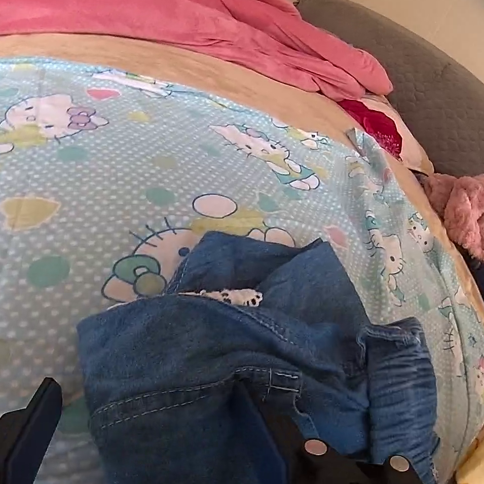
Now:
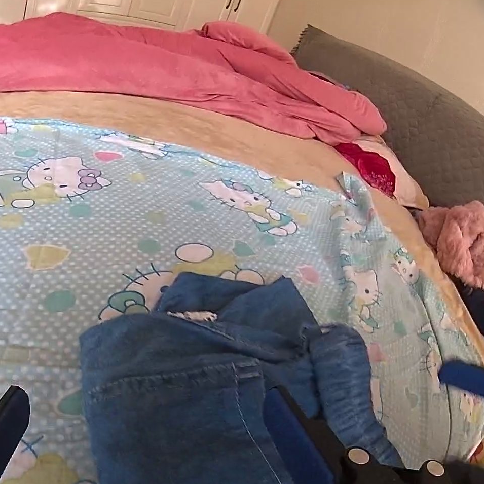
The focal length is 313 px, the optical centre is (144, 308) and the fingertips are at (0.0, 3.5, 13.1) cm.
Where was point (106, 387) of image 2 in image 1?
[125, 403]
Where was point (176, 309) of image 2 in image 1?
[209, 285]
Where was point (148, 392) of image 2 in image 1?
[183, 407]
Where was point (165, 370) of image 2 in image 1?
[205, 378]
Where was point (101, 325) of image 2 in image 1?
[108, 313]
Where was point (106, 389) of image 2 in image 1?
[126, 406]
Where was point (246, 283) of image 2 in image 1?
[278, 245]
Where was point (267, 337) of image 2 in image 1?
[320, 336]
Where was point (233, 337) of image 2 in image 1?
[283, 335]
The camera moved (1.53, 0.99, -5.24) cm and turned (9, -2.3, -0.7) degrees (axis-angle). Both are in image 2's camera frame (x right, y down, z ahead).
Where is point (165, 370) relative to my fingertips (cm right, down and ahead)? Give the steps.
Same point in image 1: (205, 378)
Lens distortion: small
Corrected for the turn = (205, 378) rotated by (-9, 2.3, 0.7) degrees = (220, 434)
Shift in y = 434 − 370 = 64 px
Pixels from centre = 434 − 308 = 126 px
Depth = (focal length × move down − pixels from centre × move ahead) ÷ shift = (313 × 0.99 − 126 × (-5.24)) ÷ 64 = (309.87 − (-660.24)) ÷ 64 = 970.11 ÷ 64 = 15.2 cm
Right of the camera = (x − centre x) × depth ÷ focal length = (165 − 144) × 15.2 ÷ 313 = 1.0 cm
Down from the camera = (y − centre y) × depth ÷ focal length = (370 − 308) × 15.2 ÷ 313 = 3.0 cm
Offset = (right, down, depth) − fingertips = (1.0, 3.0, 15.2) − (0.0, 3.5, 13.1) = (1.0, -0.5, 2.1) cm
Would the fingertips close on that exact spot? no
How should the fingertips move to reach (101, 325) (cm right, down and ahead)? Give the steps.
Same point in image 1: (108, 313)
Lens distortion: small
Corrected for the turn = (108, 313) rotated by (-9, 2.3, 0.7) degrees = (120, 362)
Shift in y = 362 − 325 = 37 px
Pixels from centre = 362 − 308 = 54 px
Depth = (focal length × move down − pixels from centre × move ahead) ÷ shift = (313 × 0.99 − 54 × (-5.24)) ÷ 37 = (309.87 − (-282.96)) ÷ 37 = 592.83 ÷ 37 = 16.0 cm
Right of the camera = (x − centre x) × depth ÷ focal length = (101 − 144) × 16.0 ÷ 313 = -2.2 cm
Down from the camera = (y − centre y) × depth ÷ focal length = (325 − 308) × 16.0 ÷ 313 = 0.9 cm
Offset = (right, down, depth) − fingertips = (-2.2, 0.9, 16.0) − (0.0, 3.5, 13.1) = (-2.2, -2.6, 2.9) cm
Would the fingertips close on that exact spot? no
